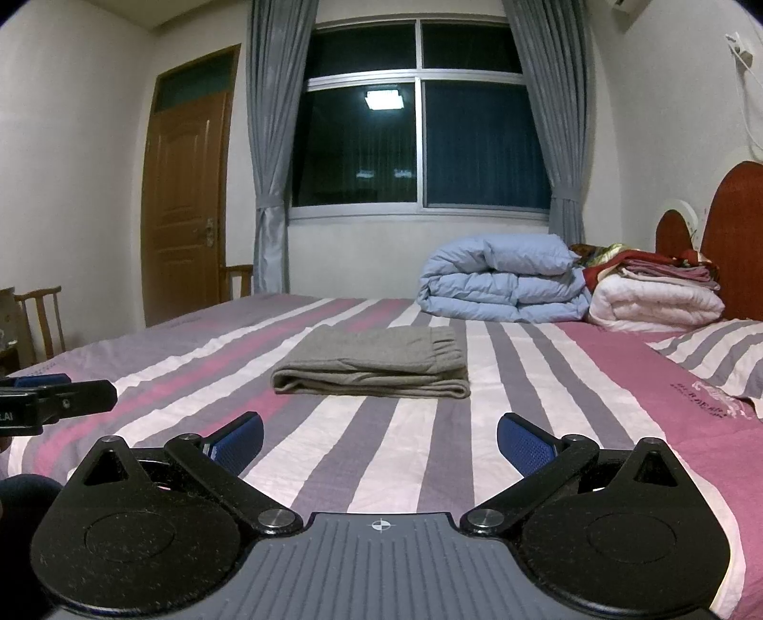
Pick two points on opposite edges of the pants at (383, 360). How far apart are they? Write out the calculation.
Actual span ~ 28.5 cm
Edge pixels: (284, 358), (466, 363)
Span in the image = sqrt((466 - 284)**2 + (363 - 358)**2) = 182 px
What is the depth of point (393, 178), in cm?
196.5
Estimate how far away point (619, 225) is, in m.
1.689
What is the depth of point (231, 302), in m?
1.388
